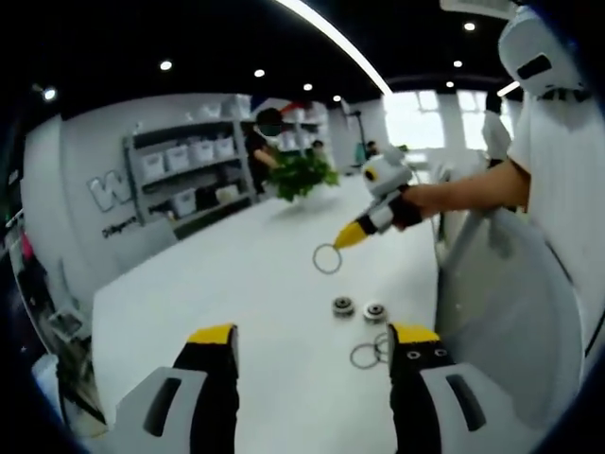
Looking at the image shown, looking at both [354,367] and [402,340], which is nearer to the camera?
[402,340]

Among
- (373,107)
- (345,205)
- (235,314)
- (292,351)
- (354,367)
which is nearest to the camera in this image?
(354,367)

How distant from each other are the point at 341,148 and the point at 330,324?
5.448 m

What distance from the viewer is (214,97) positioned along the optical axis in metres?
2.483

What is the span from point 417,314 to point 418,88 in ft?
18.745

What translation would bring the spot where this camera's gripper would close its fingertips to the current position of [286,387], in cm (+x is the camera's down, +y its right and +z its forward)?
(16.1, -3.4, 11.0)

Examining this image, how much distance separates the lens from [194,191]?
2158mm

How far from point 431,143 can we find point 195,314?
5507 millimetres

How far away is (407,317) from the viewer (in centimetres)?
30.1

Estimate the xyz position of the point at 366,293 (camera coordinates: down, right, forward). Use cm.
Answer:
(12.4, 11.9, 38.7)

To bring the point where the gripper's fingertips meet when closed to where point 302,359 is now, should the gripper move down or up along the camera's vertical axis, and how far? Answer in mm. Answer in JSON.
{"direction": "down", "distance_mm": 139}

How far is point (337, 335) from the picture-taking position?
306 millimetres

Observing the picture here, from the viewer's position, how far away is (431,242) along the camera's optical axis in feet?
1.671

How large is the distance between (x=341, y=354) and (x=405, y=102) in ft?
18.504

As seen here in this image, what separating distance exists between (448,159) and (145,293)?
5682 millimetres

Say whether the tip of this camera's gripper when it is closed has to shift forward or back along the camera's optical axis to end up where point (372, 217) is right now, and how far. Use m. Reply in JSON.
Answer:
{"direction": "forward", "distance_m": 0.162}

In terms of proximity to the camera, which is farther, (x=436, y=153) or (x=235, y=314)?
(x=436, y=153)

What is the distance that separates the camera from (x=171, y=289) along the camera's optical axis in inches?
20.33

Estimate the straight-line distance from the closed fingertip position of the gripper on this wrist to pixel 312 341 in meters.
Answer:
0.222

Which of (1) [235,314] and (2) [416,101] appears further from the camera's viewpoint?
(2) [416,101]

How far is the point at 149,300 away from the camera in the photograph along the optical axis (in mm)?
468

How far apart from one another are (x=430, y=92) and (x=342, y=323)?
5.740m

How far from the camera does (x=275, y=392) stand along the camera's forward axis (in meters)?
0.219

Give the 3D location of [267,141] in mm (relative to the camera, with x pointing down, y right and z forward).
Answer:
(-785, -351, 1582)

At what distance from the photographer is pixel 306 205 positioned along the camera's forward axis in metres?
1.035

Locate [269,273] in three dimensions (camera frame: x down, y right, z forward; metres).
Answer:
(0.110, -0.103, 0.532)

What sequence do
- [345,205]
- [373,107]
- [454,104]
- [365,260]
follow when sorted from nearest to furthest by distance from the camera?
[365,260] → [345,205] → [454,104] → [373,107]
